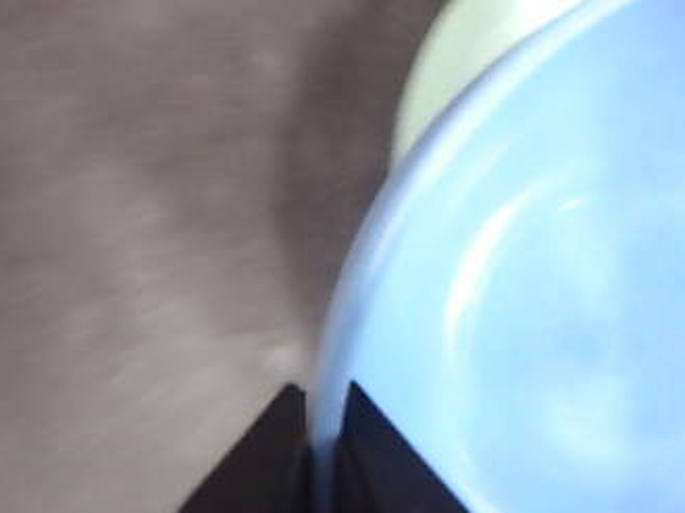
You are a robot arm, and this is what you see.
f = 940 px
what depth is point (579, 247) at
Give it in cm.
15.9 centimeters.

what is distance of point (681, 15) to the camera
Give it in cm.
13.3 centimeters.

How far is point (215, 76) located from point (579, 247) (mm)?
151 millimeters.

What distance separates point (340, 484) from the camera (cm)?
10.7 centimeters.

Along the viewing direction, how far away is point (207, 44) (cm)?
27.8 centimeters.

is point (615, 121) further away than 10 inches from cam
No.

